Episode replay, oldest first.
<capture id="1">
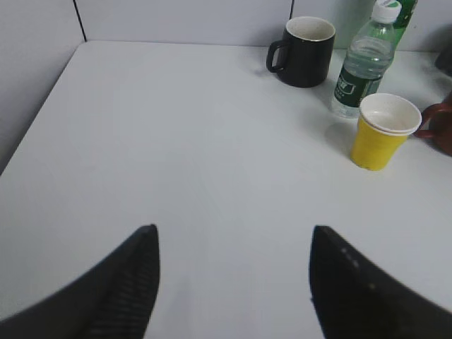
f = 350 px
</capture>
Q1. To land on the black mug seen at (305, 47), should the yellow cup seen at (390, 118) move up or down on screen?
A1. up

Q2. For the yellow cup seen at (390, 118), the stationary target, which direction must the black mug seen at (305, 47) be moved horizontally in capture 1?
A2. right

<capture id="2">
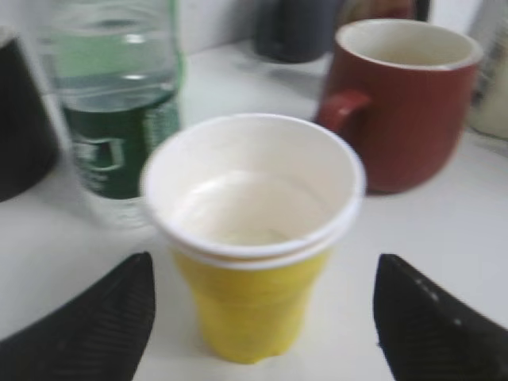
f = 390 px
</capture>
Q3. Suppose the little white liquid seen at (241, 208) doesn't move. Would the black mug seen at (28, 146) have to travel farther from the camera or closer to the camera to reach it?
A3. closer

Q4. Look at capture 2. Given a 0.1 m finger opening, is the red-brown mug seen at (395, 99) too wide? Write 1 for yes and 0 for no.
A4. 0

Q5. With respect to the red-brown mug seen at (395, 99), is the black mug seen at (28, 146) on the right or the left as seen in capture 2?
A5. left

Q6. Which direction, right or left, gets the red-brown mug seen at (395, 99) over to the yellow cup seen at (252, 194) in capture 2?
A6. left

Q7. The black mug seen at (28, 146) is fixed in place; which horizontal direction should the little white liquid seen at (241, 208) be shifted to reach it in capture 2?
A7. left

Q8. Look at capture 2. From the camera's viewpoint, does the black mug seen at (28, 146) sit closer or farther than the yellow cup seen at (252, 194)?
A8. farther

